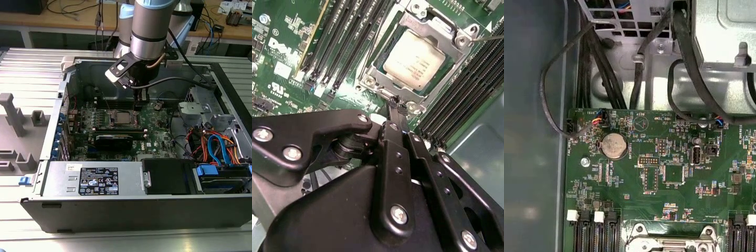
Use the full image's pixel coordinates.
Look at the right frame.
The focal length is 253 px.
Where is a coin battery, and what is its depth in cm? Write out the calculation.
Location: (613, 145)
Edges: (604, 136), (623, 154)
Size in pixels = √((623 − 604)² + (154 − 136)²) = 26 px
Physical size ≈ 2.1 cm
Depth = focal length × physical size / size in pixels = 253 × 2.1 / 26 = 20.4 cm
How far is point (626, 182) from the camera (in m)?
0.205
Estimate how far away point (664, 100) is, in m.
0.220
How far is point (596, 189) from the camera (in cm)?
20.6
